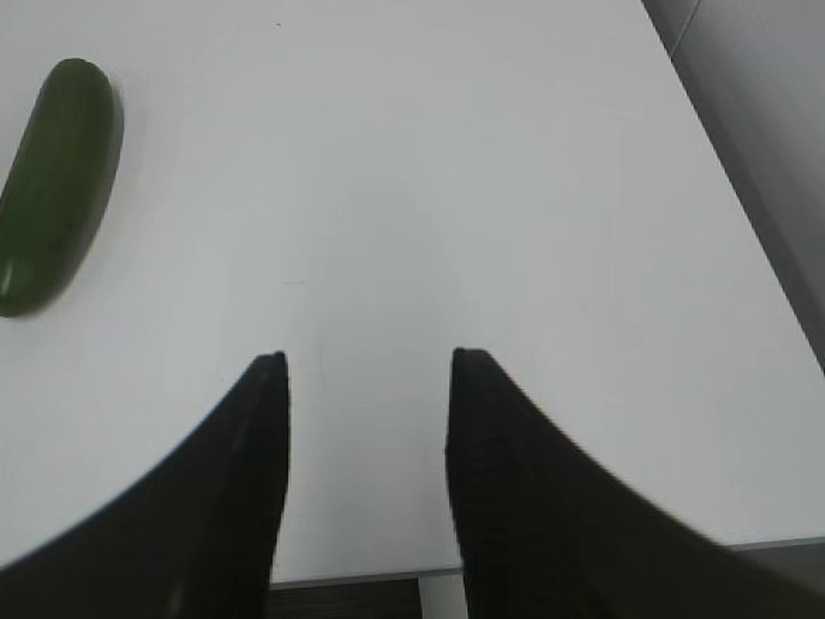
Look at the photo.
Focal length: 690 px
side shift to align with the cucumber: left 17 cm
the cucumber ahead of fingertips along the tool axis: 26 cm
